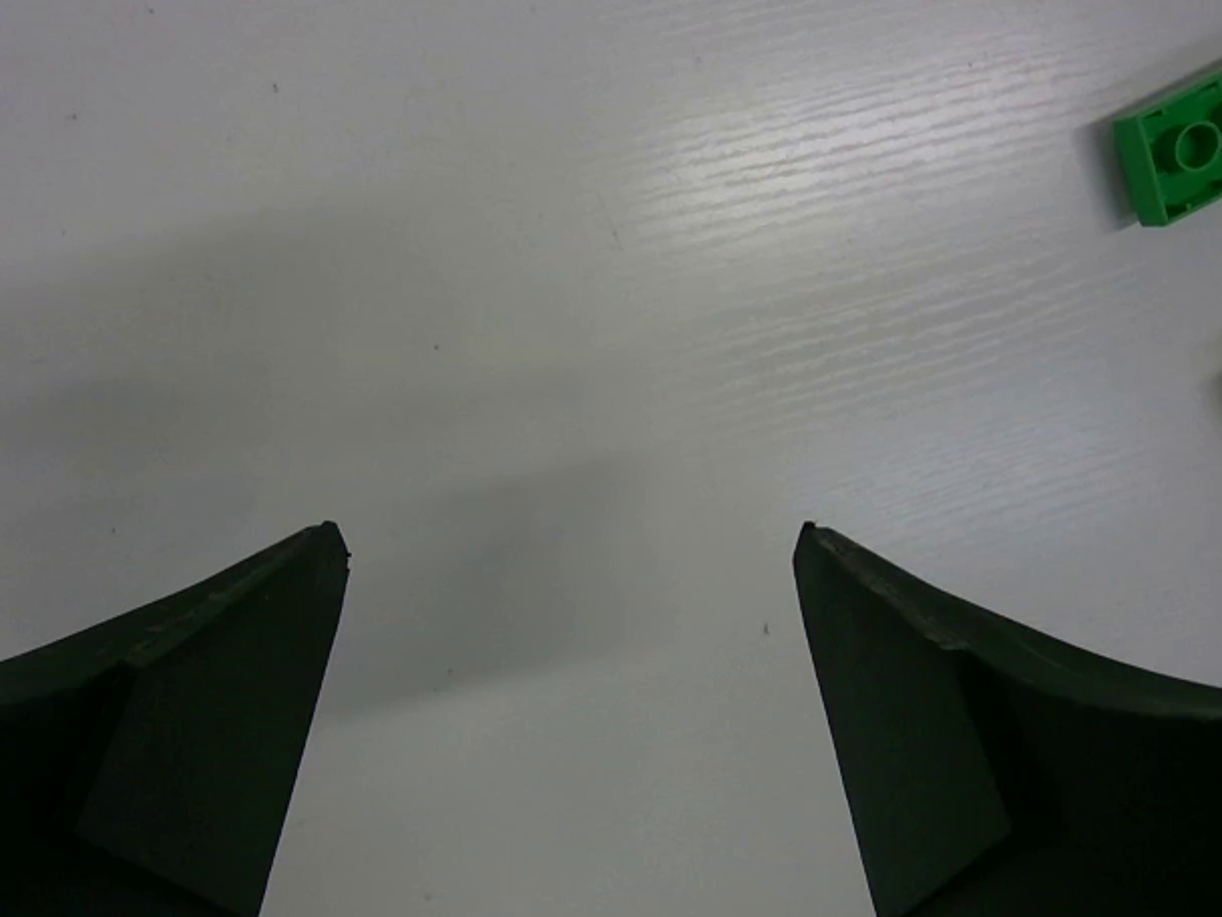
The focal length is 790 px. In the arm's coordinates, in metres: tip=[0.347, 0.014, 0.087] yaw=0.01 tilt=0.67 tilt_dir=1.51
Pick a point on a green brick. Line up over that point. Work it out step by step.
Green brick: at (1178, 145)
Going straight down, the gripper lands at: (561, 455)
Gap right in the picture ≈ 0.171 m
Gap up in the picture ≈ 0.084 m
Picture right, in the arm's axes = (cos(yaw), sin(yaw)) = (cos(0.01), sin(0.01)) = (1.000, 0.010)
Picture up, in the arm's axes = (-sin(yaw), cos(yaw)) = (-0.010, 1.000)
Move = gap right * picture right + gap up * picture up = 0.171 * (1.000, 0.010) + 0.084 * (-0.010, 1.000) = (0.170, 0.086) m
Target = tip + move = (0.347, 0.014) + (0.170, 0.086) = (0.517, 0.100) m
Distance to move = sqrt(0.170^2 + 0.086^2) = 0.191 m
Lined up before moving (within 0.02 m)? 0.191 >= 0.02, so no
